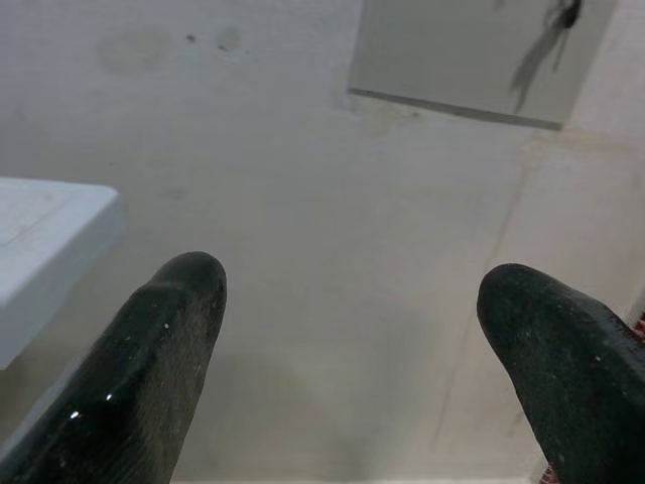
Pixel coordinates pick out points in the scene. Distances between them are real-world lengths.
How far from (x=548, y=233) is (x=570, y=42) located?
256 millimetres

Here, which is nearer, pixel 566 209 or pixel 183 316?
pixel 183 316

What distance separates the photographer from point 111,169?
48.8cm

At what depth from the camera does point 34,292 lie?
25.9 cm

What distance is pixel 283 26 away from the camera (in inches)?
17.52

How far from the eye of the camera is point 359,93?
482 mm

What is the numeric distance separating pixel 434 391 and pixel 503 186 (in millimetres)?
383

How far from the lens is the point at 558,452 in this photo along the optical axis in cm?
7.3

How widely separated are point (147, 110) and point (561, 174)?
0.538m

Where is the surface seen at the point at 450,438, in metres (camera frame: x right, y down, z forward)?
(0.234, 0.384, 0.781)

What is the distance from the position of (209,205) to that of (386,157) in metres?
0.233

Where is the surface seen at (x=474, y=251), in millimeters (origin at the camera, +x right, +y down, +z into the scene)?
(212, 20, 599)

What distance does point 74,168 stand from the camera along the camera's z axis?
0.482m

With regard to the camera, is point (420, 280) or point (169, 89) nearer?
point (169, 89)

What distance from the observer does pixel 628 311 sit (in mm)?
690

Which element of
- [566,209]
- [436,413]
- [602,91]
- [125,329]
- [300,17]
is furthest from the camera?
[436,413]

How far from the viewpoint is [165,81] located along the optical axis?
0.454 m

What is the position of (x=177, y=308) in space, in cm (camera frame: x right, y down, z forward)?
(-2.7, 1.2, 7.2)

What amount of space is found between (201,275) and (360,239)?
48.6cm

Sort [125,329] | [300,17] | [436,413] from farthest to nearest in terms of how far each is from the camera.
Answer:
[436,413], [300,17], [125,329]

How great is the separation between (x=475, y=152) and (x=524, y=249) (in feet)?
0.591

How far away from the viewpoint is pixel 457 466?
820mm

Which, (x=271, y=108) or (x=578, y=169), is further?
(x=578, y=169)
